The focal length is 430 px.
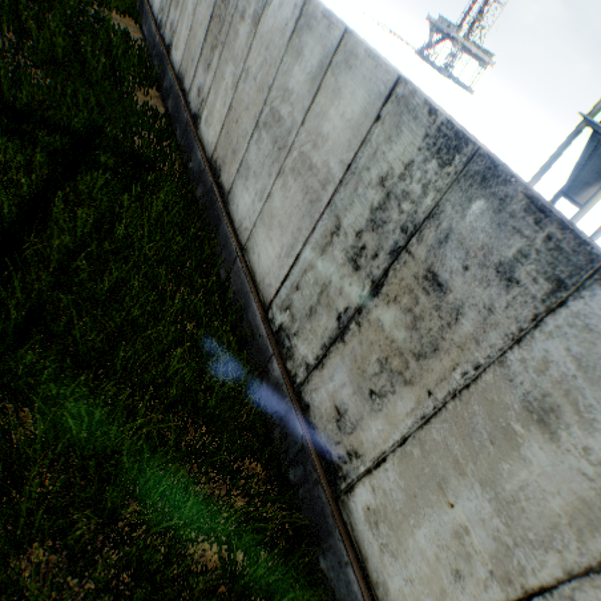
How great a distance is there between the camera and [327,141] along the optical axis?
4682mm

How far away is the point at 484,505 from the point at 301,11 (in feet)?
18.9

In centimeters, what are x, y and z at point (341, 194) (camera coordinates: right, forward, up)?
(42, 436, 104)

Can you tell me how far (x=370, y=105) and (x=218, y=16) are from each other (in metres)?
5.51

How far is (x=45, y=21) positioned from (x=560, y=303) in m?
11.9

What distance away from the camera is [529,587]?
229 cm

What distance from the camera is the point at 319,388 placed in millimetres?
4268

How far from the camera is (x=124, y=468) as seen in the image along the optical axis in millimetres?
3774

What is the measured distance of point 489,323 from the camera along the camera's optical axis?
2.77 m

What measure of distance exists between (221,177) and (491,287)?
214 inches

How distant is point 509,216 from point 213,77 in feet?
22.7

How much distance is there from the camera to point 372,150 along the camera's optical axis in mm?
4027

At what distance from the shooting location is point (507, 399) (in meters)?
2.59

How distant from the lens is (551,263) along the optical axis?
249cm

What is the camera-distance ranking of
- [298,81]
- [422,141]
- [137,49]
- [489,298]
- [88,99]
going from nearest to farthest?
[489,298] < [422,141] < [298,81] < [88,99] < [137,49]

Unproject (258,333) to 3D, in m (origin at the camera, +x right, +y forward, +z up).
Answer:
(-0.52, 5.44, -0.43)

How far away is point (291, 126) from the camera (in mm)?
5387

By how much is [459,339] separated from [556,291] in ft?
2.34

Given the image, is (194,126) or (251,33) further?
(194,126)

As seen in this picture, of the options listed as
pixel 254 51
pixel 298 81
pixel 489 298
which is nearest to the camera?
pixel 489 298

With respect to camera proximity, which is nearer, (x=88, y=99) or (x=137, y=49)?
(x=88, y=99)

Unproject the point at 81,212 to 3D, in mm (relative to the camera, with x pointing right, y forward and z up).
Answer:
(-2768, 5688, 1099)

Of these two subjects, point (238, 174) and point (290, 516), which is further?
point (238, 174)
